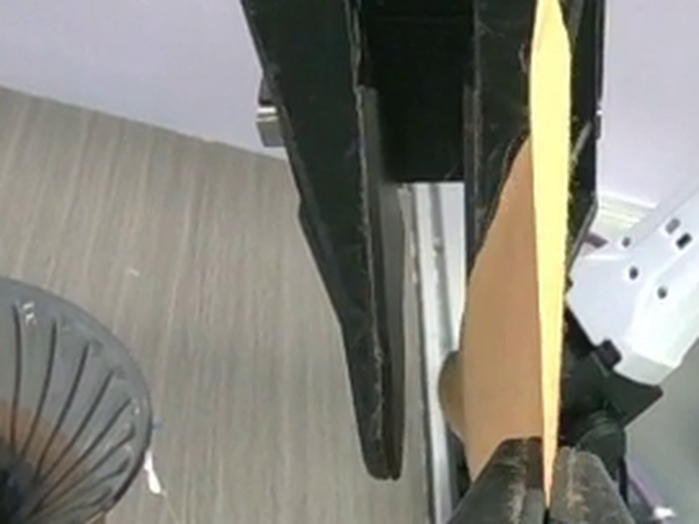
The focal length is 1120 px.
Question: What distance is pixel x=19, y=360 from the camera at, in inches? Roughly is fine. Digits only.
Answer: 16

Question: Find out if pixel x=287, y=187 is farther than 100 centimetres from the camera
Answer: no

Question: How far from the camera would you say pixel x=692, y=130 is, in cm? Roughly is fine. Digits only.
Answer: 85

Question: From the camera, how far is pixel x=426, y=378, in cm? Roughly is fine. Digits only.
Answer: 70

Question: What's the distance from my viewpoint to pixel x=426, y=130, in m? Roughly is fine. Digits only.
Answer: 0.24

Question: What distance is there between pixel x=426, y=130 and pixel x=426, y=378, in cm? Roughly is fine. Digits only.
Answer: 48

